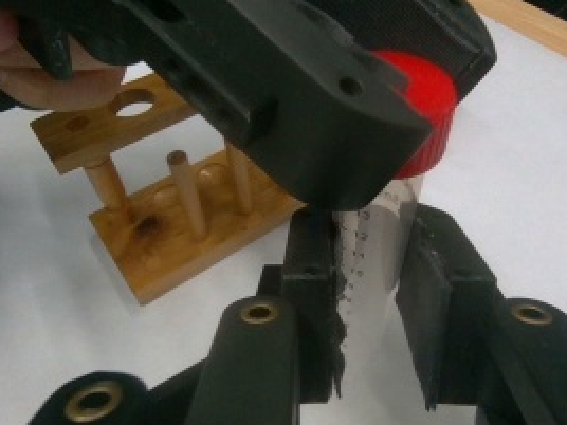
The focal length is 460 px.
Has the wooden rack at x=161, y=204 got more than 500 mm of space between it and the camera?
no

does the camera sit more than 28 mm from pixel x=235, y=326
yes

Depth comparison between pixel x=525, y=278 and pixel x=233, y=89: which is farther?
pixel x=525, y=278

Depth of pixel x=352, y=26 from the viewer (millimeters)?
81 mm

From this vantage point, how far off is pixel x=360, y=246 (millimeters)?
81 mm

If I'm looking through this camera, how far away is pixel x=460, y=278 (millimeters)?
71 mm

